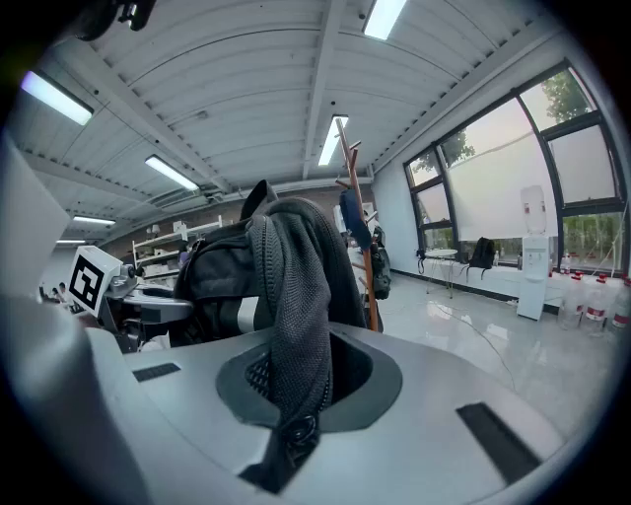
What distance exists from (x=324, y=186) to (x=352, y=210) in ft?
11.103

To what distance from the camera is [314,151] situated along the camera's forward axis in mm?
2591

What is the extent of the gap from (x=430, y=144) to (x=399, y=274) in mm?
2908

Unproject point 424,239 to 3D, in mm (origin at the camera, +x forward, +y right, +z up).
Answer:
(2792, 2345, 224)

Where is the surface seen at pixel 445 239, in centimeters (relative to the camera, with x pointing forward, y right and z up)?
(226.6, 242.1, 19.4)

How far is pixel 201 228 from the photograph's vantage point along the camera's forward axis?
267.8cm

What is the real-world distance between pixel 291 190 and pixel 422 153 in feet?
9.871

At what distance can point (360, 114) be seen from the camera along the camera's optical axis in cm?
171.2

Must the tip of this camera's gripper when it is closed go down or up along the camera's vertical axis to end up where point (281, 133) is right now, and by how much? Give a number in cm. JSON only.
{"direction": "up", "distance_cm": 187.5}

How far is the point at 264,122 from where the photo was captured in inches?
65.54

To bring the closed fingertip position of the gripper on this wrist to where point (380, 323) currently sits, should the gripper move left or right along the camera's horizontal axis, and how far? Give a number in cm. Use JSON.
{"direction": "right", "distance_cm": 35.5}

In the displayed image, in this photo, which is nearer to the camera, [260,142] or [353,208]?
[353,208]

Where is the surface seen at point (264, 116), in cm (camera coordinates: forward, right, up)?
(155.7, -68.9, 179.5)

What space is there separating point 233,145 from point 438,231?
397.9cm

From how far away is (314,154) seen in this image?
8.868 feet

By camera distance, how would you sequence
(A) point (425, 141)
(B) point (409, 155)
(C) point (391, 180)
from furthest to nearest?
(C) point (391, 180)
(B) point (409, 155)
(A) point (425, 141)

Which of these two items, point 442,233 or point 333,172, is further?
point 333,172

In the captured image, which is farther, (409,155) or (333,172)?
(333,172)

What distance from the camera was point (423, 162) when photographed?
233.7 centimetres

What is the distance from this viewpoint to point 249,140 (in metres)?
1.950

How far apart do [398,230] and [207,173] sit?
14.043 ft

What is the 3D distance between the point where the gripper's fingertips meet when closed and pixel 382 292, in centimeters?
62.3

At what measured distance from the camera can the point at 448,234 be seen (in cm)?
217.6

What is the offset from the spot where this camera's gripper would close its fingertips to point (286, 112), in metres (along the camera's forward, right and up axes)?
(1.456, -0.386, 1.889)

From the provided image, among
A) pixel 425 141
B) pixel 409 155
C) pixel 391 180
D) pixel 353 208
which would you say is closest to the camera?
pixel 353 208

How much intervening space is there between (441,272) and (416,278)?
2.235 ft

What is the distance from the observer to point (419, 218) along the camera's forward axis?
2813 mm
